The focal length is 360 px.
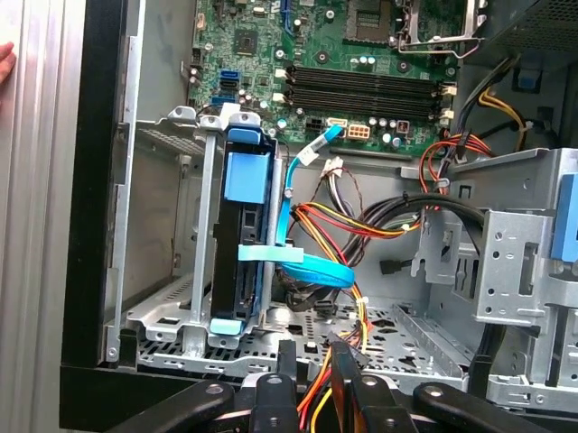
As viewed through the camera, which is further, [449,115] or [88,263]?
[449,115]

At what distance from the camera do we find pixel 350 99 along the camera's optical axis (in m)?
0.325

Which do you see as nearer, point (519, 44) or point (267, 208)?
point (267, 208)

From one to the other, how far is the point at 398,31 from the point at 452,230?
18.8 cm

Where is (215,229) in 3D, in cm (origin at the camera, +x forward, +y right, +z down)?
(20.0, -4.1, 0.5)

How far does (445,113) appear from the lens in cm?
31.0

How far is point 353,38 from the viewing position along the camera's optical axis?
1.071 feet

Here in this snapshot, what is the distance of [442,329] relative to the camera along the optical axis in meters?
0.304

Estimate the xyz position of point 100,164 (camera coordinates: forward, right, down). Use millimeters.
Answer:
(179, -95, -29)

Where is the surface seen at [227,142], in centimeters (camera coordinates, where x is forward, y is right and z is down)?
(19.8, -3.4, -4.3)

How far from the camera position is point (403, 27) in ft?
1.052

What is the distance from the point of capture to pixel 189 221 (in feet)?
1.155

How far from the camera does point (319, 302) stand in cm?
27.9

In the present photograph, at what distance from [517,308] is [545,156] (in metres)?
0.086

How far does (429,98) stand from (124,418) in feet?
1.097

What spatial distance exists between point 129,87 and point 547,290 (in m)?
0.246

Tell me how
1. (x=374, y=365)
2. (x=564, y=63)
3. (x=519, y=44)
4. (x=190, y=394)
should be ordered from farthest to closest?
(x=564, y=63) > (x=519, y=44) > (x=374, y=365) > (x=190, y=394)

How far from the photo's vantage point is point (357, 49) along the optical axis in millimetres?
329

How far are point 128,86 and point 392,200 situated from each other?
8.37 inches

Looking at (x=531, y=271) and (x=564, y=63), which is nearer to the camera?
(x=531, y=271)

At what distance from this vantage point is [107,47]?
0.576 feet

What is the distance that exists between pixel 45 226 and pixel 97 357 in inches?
9.48

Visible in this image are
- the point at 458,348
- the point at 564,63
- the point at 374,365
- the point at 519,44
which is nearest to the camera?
the point at 374,365
